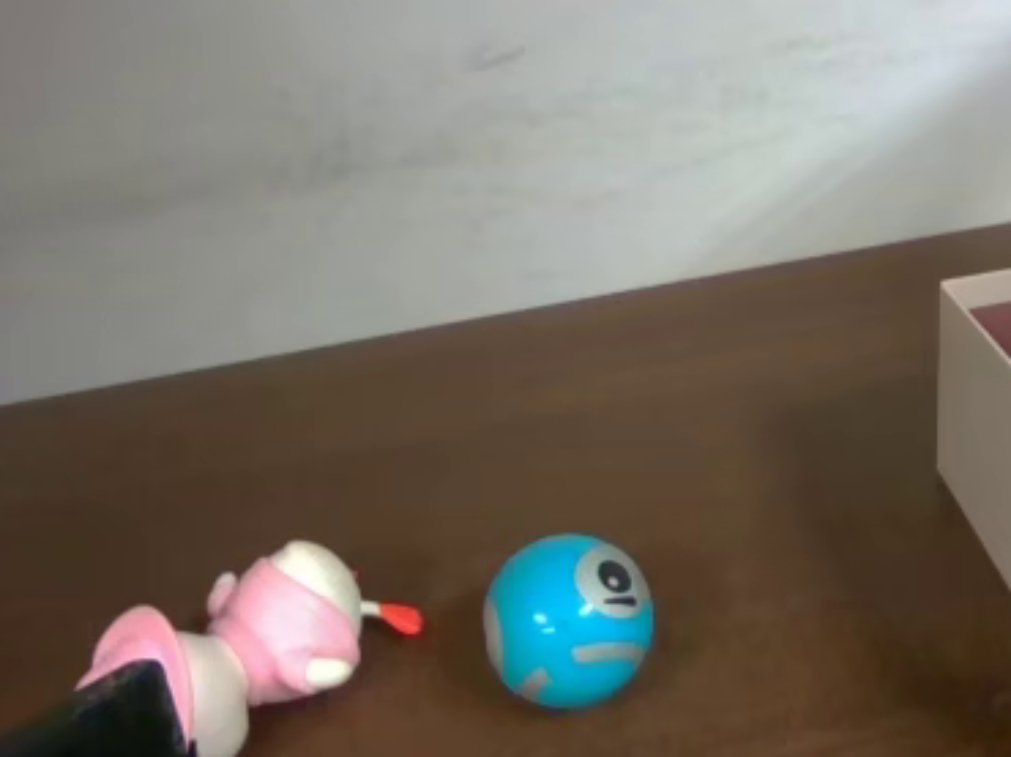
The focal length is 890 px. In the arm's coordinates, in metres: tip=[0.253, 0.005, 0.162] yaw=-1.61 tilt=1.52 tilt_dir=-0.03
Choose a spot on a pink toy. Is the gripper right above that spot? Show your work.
Pink toy: pixel (274, 657)
Going straight down, the gripper lands: below the image
Offset right in the image ≈ -0.148 m
Offset up in the image ≈ 0.166 m
Image right, in the arm's axes = (cos(yaw), sin(yaw)) = (cos(-1.61), sin(-1.61)) = (-0.039, -0.999)
Image up, in the arm's axes = (-sin(yaw), cos(yaw)) = (0.999, -0.039)
Move = offset right × image right + offset up × image up = -0.148 × (-0.039, -0.999) + 0.166 × (0.999, -0.039) = (0.172, 0.141) m
Goal = tip + move = (0.253, 0.005) + (0.172, 0.141) = (0.425, 0.146) m
Length of the move = √(0.172² + 0.141²) = 0.222 m
Lined up (within 0.02 m)? 0.222 ≥ 0.02, so no
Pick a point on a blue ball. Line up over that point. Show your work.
Blue ball: pixel (566, 602)
Going straight down, the gripper lands: below the image
Offset right in the image ≈ -0.035 m
Offset up in the image ≈ 0.152 m
Image right, in the arm's axes = (cos(yaw), sin(yaw)) = (cos(-1.61), sin(-1.61)) = (-0.039, -0.999)
Image up, in the arm's axes = (-sin(yaw), cos(yaw)) = (0.999, -0.039)
Move = offset right × image right + offset up × image up = -0.035 × (-0.039, -0.999) + 0.152 × (0.999, -0.039) = (0.153, 0.029) m
Goal = tip + move = (0.253, 0.005) + (0.153, 0.029) = (0.406, 0.034) m
Length of the move = √(0.153² + 0.029²) = 0.156 m
Lined up before moving (within 0.02 m)? 0.156 ≥ 0.02, so no
